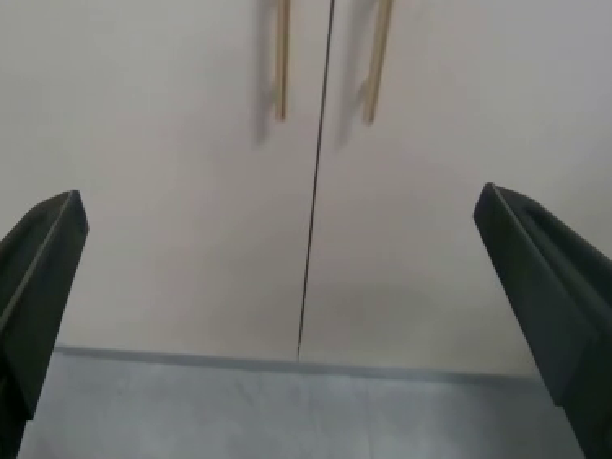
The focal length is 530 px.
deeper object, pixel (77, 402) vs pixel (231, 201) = pixel (77, 402)
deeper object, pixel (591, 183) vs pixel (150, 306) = pixel (150, 306)
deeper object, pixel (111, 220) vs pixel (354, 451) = pixel (354, 451)
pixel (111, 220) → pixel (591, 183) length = 52 centimetres
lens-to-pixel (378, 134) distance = 52 centimetres
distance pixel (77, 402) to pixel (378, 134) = 65 centimetres
